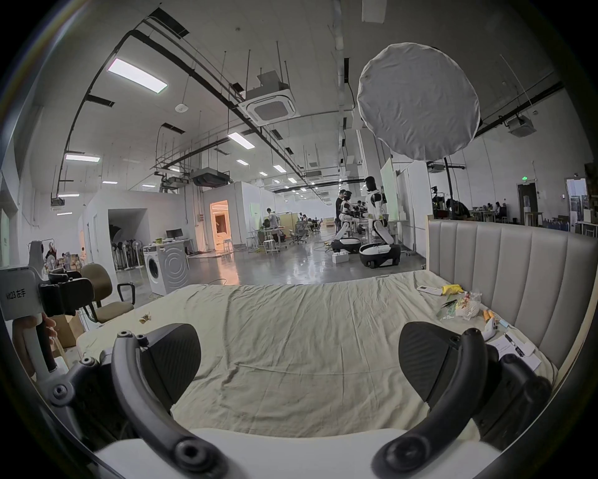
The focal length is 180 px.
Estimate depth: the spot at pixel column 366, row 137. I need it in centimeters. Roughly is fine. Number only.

536

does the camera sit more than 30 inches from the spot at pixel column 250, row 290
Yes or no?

yes

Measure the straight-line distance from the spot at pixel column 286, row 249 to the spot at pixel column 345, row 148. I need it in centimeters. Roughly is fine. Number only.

515

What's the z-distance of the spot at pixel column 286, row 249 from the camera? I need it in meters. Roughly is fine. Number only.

5.99

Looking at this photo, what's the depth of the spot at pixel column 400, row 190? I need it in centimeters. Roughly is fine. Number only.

366

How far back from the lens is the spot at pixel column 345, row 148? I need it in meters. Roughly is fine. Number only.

6.99

